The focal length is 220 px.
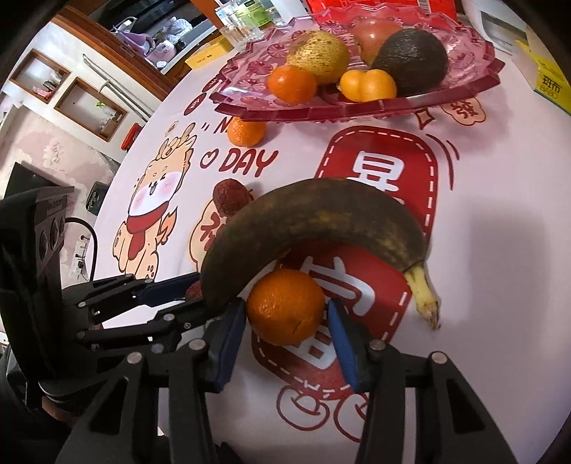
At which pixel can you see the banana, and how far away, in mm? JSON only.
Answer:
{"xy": [314, 217], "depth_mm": 102}

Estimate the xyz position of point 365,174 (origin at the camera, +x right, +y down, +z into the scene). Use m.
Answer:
(0.059, -0.054, 0.150)

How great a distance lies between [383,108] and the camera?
0.256ft

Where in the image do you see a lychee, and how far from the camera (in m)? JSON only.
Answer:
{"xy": [230, 196], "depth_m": 0.168}

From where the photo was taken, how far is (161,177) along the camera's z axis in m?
0.29

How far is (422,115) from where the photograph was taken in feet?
0.46

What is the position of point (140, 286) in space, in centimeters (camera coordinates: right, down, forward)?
(-11.5, 3.2, 14.3)

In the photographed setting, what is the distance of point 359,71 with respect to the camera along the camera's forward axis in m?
0.14

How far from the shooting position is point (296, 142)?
187 millimetres

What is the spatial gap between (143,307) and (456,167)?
35.3cm

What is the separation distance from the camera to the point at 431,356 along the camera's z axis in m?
0.06

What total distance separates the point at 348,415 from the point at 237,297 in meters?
0.11

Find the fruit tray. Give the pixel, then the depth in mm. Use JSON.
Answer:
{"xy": [357, 104], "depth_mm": 85}

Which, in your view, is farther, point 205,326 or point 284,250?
point 205,326

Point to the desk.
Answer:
(500, 250)

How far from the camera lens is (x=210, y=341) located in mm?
81

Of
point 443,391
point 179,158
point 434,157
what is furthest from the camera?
point 179,158

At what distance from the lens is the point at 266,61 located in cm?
19.1

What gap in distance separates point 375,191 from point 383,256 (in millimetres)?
35

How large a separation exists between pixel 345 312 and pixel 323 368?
0.171ft

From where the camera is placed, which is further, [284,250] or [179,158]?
[179,158]
